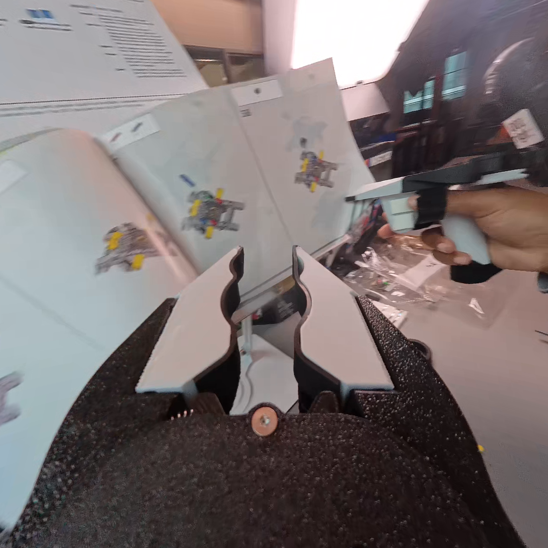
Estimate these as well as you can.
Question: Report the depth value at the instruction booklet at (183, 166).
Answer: Somewhere near 22.2cm.

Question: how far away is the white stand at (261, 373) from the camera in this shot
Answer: 35.8cm.

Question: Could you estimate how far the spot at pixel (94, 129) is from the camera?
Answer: 20.8cm, roughly.

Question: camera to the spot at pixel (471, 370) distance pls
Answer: 30.1cm, roughly.

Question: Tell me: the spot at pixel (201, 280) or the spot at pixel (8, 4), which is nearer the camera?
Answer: The spot at pixel (201, 280) is closer.

